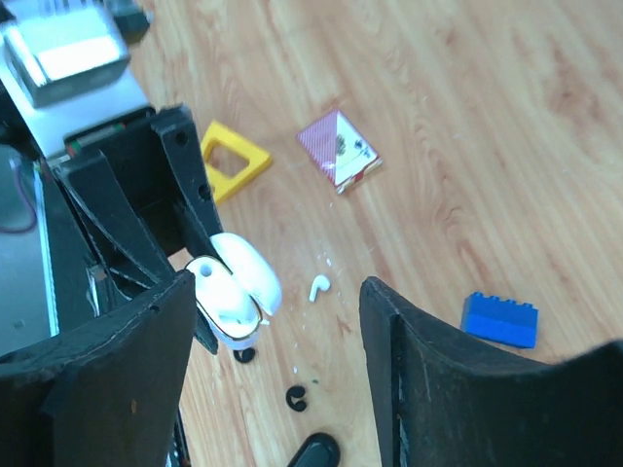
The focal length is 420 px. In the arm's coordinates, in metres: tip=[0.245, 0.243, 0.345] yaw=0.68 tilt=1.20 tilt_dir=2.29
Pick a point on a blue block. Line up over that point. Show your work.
Blue block: pixel (499, 320)
Where the gripper would land: (324, 340)
Error right in the image: about 0.176 m
Error up in the image: about 0.014 m
Image right, in the arm's axes = (cos(yaw), sin(yaw)) = (cos(0.68), sin(0.68)) = (0.778, 0.629)
Image up, in the arm's axes = (-sin(yaw), cos(yaw)) = (-0.629, 0.778)
Move = error right * image right + error up * image up = 0.176 * (0.778, 0.629) + 0.014 * (-0.629, 0.778) = (0.128, 0.122) m
Goal = tip + move = (0.245, 0.243) + (0.128, 0.122) = (0.373, 0.365) m
Distance to move = sqrt(0.128^2 + 0.122^2) = 0.177 m
Already lined up (within 0.02 m)? 0.177 >= 0.02, so no
